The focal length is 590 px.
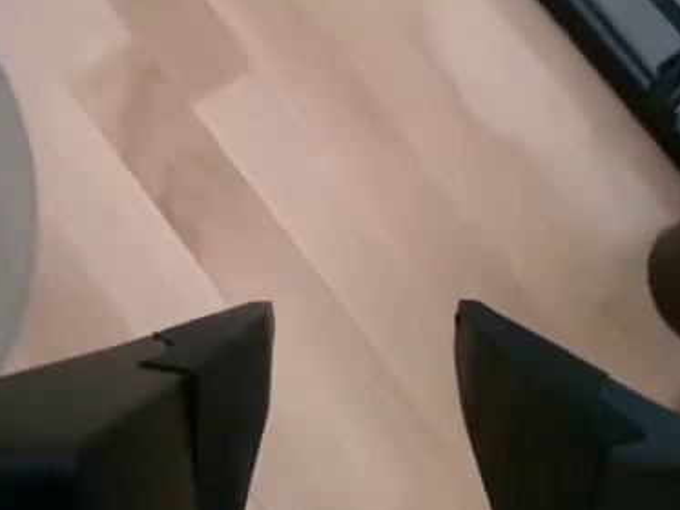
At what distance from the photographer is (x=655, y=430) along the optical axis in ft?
0.22

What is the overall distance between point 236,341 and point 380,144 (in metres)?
0.27

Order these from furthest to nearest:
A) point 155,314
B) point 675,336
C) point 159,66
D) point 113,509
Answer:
1. point 675,336
2. point 159,66
3. point 155,314
4. point 113,509

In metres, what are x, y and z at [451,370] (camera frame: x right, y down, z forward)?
(0.059, 0.062, 0.323)

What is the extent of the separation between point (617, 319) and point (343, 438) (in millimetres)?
180

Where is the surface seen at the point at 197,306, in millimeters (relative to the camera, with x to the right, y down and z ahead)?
(-72, 26, 295)

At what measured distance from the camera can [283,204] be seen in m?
0.32

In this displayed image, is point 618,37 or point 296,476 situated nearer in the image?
point 296,476

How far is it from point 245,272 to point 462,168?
14.4 centimetres

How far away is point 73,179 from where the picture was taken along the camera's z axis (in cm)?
29.3

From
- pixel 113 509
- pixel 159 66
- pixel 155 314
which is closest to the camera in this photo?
pixel 113 509

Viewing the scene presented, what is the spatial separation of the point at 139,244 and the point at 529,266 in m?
0.22

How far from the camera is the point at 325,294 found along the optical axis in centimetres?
31.4

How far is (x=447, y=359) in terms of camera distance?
323mm

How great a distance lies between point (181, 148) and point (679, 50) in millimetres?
333

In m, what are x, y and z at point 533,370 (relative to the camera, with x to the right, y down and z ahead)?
(0.025, 0.015, 0.080)

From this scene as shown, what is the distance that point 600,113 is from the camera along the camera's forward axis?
1.285ft

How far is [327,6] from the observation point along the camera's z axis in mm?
356

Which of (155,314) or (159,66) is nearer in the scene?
(155,314)

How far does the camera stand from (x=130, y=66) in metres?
0.32

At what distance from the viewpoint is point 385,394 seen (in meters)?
0.31

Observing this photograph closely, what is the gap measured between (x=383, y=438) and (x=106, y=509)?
0.910ft

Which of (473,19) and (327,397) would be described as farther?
(473,19)
